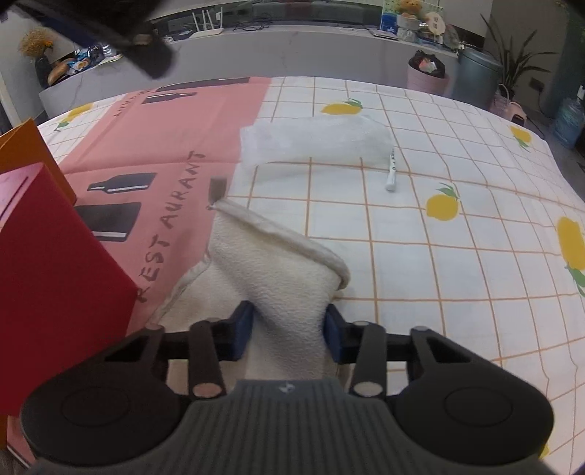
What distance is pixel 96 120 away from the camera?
34.7 cm

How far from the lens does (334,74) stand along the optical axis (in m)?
1.301

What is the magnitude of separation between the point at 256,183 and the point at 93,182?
0.198 metres

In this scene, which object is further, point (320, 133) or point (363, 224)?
point (320, 133)

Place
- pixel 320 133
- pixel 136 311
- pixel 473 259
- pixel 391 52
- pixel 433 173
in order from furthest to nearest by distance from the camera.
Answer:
pixel 391 52
pixel 320 133
pixel 433 173
pixel 473 259
pixel 136 311

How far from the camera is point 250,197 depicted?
22.3cm

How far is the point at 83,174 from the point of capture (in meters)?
0.260

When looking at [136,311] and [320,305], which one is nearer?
[320,305]

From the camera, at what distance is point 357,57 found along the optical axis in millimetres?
1191

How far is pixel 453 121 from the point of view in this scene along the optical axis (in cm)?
31.0

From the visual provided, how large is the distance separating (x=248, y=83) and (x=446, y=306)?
39.7 centimetres

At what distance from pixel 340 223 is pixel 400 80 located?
151.5 cm

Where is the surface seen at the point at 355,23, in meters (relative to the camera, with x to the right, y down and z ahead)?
(0.401, -1.350, 1.216)

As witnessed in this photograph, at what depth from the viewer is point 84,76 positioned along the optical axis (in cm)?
123.8

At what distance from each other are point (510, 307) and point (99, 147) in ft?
1.597

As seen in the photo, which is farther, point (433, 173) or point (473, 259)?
point (433, 173)

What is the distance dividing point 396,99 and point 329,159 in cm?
19.8

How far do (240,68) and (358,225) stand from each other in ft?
5.009

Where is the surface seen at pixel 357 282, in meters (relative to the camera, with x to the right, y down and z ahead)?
(0.045, 0.024, 0.177)

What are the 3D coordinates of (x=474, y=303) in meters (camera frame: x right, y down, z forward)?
(0.133, 0.041, 0.163)

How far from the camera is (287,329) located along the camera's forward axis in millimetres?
115

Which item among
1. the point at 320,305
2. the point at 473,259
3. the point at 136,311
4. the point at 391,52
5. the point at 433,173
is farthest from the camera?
the point at 391,52

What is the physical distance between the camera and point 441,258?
185mm
